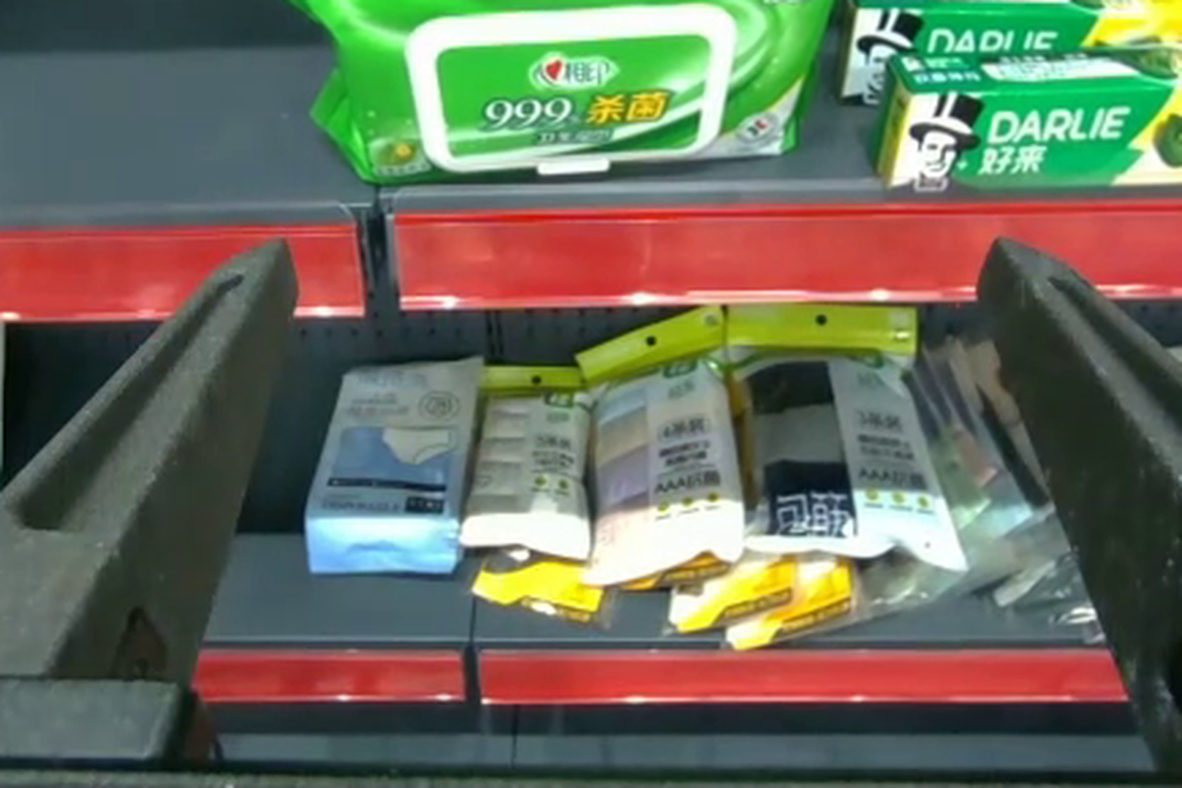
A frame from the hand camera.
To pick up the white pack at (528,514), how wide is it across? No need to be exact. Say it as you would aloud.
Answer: nine centimetres
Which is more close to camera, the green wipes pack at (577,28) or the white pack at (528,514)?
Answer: the green wipes pack
